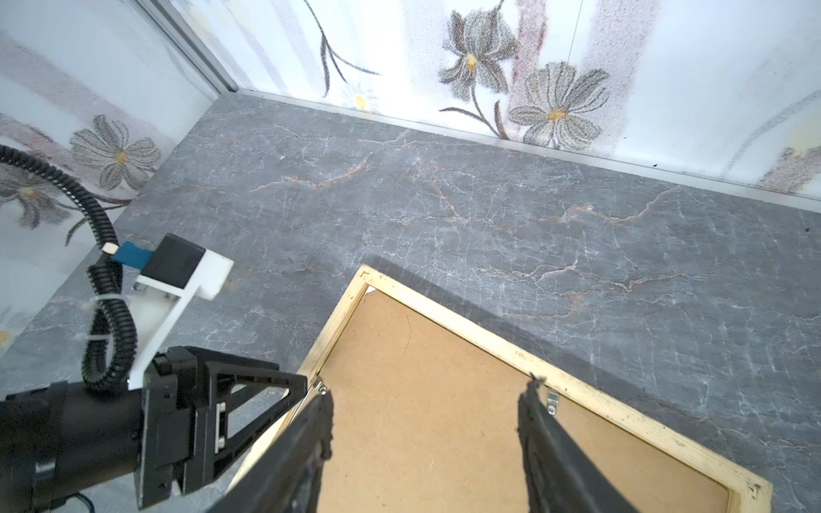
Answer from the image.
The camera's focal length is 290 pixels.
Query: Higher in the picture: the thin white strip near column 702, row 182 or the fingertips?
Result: The thin white strip near column 702, row 182 is higher in the picture.
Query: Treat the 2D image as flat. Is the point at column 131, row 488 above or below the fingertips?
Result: In the 2D image, the point at column 131, row 488 is below the fingertips.
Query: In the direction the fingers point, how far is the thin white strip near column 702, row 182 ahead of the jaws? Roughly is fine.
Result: For the fingertips to be even with the thin white strip near column 702, row 182, the arm must advance 22cm.
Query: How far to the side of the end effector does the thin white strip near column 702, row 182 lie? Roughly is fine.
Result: Measured left/right from the fingertips, the thin white strip near column 702, row 182 sits 29cm to the right.
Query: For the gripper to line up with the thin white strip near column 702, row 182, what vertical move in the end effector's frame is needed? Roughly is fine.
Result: To line the gripper up with the thin white strip near column 702, row 182 in its own frame, it must move 1cm up.
